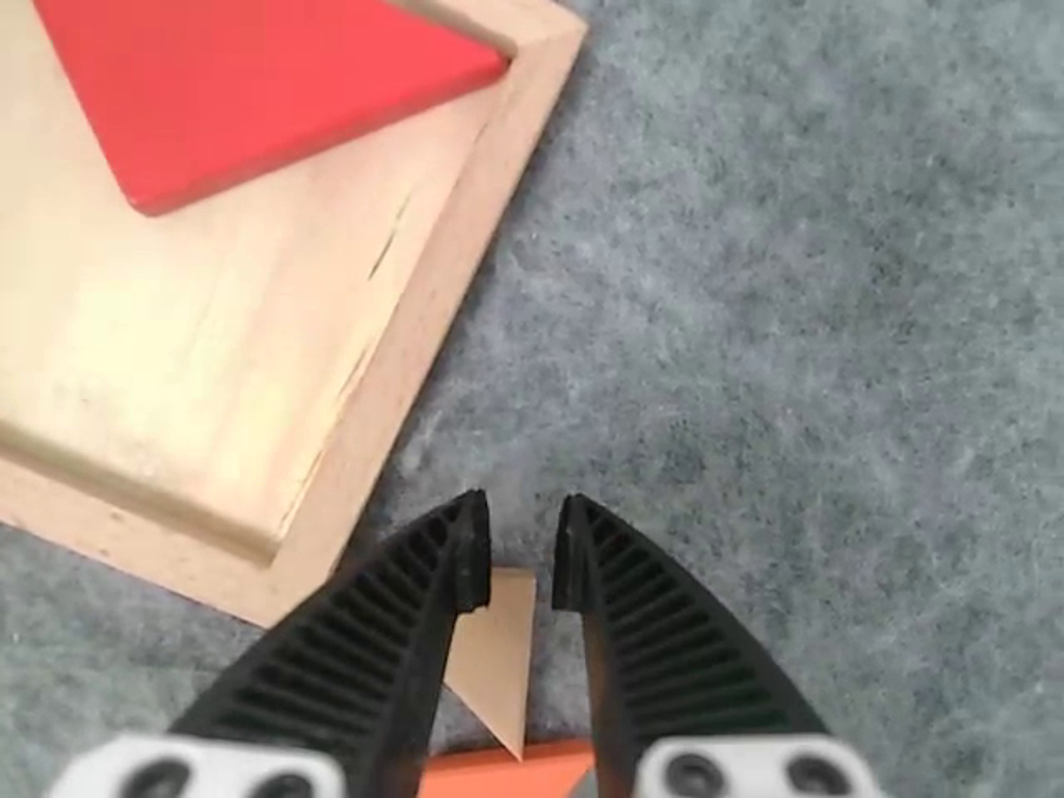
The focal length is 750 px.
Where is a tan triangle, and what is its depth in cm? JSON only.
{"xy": [489, 660], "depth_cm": 14.1}
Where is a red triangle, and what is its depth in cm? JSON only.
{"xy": [201, 92], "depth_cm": 12.8}
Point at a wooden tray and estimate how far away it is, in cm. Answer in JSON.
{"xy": [216, 361], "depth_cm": 13.8}
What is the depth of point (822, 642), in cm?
15.4
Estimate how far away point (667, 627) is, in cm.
9.7
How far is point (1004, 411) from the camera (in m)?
0.160
